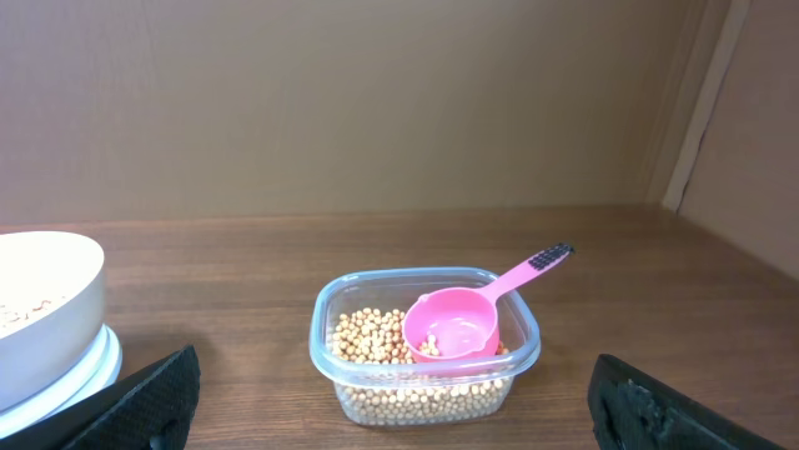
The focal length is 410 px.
Query: How much farther forward along the approach axis is the bowl at (51, 260) than the fingertips?
[A] 22 cm
[B] 39 cm
[C] 12 cm
Result: A
Query: How far do the fingertips need to slide left or right to match up with the pink scoop?
[A] right 5 cm
[B] left 5 cm
Result: A
Query: fingertips to the pink scoop, forward component along the approach axis only?
[A] 40 cm
[B] 20 cm
Result: B
